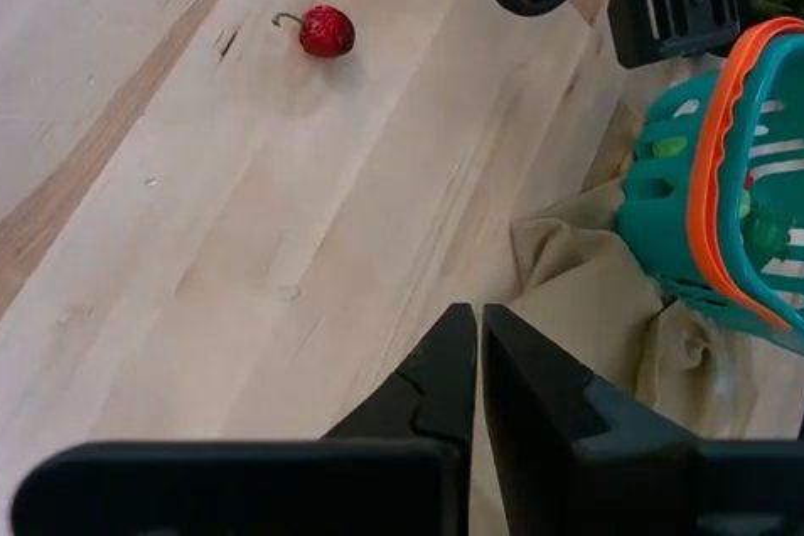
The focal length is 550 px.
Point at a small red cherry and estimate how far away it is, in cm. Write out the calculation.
Pixel: (326, 36)
Edges: (310, 9), (319, 57)
Size in pixels = sqrt((319 - 310)^2 + (57 - 9)^2) = 49 px
Real size: about 2.0 cm
Depth = focal length * real size / size in pixels = 550 * 2.0 / 49 = 22.4 cm
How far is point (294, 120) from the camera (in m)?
0.237
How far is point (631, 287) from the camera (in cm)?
33.3
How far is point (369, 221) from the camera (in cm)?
25.9
